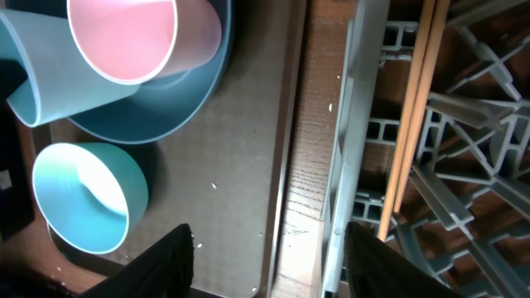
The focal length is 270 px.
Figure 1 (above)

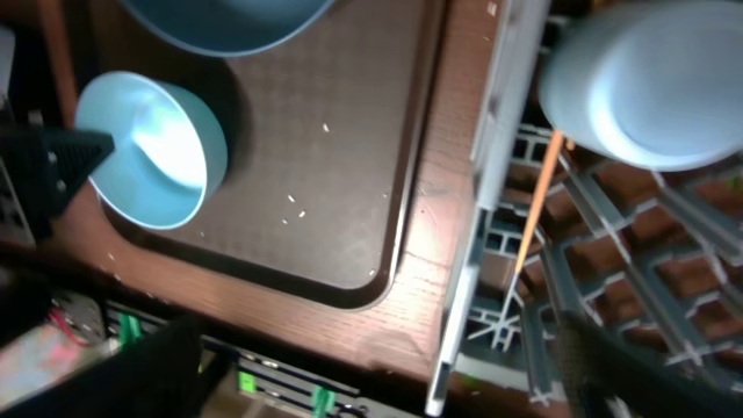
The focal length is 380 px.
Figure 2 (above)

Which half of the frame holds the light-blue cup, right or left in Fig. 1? left
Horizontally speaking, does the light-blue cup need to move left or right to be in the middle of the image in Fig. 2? right
